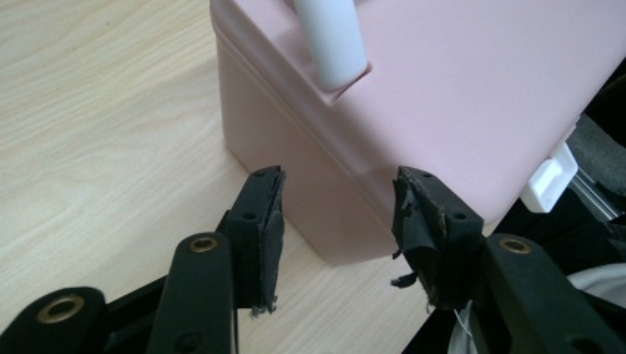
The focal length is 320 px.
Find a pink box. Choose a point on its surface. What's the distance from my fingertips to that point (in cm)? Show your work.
Where the fingertips would meet: pixel (340, 198), depth ≈ 11.4 cm
Pink box: pixel (474, 90), depth ≈ 13.0 cm
Ahead = object depth − fingertip depth = 13.0 − 11.4 = 1.6 cm
Right of the fingertips ≈ 5.6 cm
Down from the fingertips ≈ -4.3 cm
Distance = √(ahead² + right² + down²) = √(1.6² + 5.6² + (-4.3)²) = 7.2 cm
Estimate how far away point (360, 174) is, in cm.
11.8
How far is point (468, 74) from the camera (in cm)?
13.2
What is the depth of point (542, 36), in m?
0.150
